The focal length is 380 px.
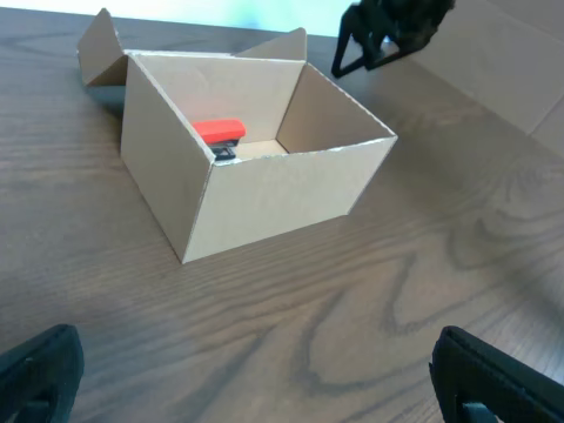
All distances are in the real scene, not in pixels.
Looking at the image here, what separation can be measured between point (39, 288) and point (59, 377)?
181 mm

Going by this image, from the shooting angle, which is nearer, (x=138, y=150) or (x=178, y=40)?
(x=138, y=150)

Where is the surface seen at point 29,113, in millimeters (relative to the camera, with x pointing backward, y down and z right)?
(-342, -93, -239)

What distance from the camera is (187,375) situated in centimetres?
22.8

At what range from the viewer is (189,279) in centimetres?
27.8

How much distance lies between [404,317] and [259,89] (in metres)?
0.256

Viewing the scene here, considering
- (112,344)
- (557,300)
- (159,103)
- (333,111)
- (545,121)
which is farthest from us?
(545,121)

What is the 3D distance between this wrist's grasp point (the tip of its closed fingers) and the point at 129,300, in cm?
18.2

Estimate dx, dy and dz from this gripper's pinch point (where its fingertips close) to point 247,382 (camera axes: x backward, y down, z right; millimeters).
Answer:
(-144, 74, -14)

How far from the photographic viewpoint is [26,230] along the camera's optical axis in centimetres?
25.6

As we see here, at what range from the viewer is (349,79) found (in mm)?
707

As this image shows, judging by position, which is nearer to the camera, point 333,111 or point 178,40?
point 333,111

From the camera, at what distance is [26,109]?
343 mm

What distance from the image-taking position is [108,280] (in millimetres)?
253

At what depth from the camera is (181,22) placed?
64.0cm

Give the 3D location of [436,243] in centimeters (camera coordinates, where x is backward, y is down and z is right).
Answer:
(-42.6, 3.5, 16.6)

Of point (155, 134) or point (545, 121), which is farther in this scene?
point (545, 121)

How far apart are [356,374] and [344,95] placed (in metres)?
0.249

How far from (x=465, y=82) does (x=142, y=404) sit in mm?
950

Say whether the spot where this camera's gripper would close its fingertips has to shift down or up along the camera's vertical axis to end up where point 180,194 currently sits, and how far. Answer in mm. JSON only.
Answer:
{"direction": "up", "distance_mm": 46}

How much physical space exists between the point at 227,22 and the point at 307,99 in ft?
1.302

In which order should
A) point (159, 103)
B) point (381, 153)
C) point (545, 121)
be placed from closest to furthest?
point (159, 103), point (381, 153), point (545, 121)

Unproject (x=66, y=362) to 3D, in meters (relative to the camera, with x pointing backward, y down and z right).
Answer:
(-0.086, 0.036, -0.051)

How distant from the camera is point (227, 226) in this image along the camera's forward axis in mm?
281

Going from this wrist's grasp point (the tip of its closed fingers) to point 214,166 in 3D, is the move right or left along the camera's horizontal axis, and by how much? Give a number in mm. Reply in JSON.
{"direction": "left", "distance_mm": 32}

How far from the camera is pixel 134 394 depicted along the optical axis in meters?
0.209

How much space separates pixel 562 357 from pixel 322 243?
0.242 meters
